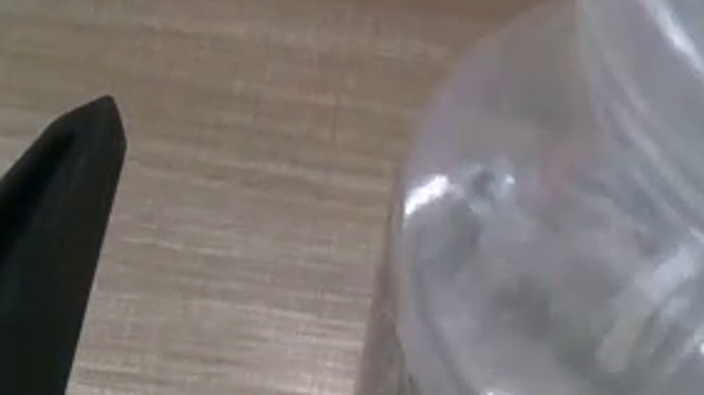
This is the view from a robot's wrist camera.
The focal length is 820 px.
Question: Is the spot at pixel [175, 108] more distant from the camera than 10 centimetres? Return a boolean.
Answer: True

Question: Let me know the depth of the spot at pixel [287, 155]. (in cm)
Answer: 26.1 centimetres

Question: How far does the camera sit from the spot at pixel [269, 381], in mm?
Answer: 225 millimetres

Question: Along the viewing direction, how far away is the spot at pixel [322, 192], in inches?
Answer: 10.1 inches

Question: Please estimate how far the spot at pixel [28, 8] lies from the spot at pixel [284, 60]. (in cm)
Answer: 9.1 centimetres

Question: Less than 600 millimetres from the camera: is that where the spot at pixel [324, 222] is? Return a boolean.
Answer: True

